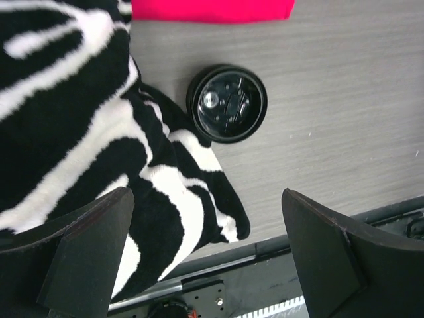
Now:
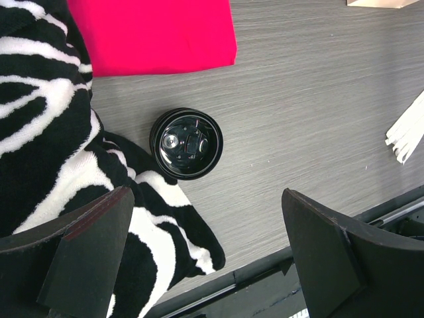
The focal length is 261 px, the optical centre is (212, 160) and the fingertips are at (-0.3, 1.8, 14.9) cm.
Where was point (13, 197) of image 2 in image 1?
[44, 140]
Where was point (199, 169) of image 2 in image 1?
[237, 134]
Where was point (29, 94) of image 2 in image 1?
[64, 24]
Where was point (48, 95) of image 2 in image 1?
[85, 28]
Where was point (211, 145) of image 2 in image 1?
[253, 109]
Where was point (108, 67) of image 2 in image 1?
[150, 10]
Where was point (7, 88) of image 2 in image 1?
[41, 14]
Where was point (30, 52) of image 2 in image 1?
out of view
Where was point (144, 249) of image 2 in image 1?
[173, 211]
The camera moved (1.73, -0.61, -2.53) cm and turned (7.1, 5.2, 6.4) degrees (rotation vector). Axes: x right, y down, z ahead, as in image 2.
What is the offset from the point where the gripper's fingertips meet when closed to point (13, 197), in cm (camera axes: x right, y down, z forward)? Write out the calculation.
In image 1: (44, 140)
Lens distortion: small
With the camera's turn undone = (44, 140) rotated by (-7.1, -5.2, -6.4) degrees = (8, 194)
Shift in x = 8 - 13 = -5 px, too small to triangulate
Depth by eye ~ 18.3 cm
Right of the camera ~ -14.2 cm
Down from the camera ~ 2.7 cm
From the fingertips = (right, down, depth) - fingertips = (-14.2, 2.7, 18.3) - (-0.3, 1.8, 14.9) = (-13.9, 0.9, 3.4) cm
Between the fingers? no
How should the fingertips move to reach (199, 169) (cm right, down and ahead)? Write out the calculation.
In image 1: (237, 134)
Lens distortion: small
With the camera's turn undone = (237, 134) rotated by (-7.1, -5.2, -6.4) degrees = (212, 165)
Shift in x = 212 - 199 = 13 px
Pixels from centre = 212 - 212 = 0 px
Depth = (focal length * move right - pixels from centre * move ahead) / shift = (261 * 1.73 - 0 * (-2.53)) / 13 = (451.53 - 0) / 13 = 451.53 / 13 = 34.7 cm
Right of the camera = (x - centre x) * depth / focal length = (199 - 212) * 34.7 / 261 = -1.7 cm
Down from the camera = (y - centre y) * depth / focal length = (169 - 160) * 34.7 / 261 = 1.2 cm
From the fingertips = (right, down, depth) - fingertips = (-1.7, 1.2, 34.7) - (-0.3, 1.8, 14.9) = (-1.4, -0.6, 19.8) cm
Between the fingers? no
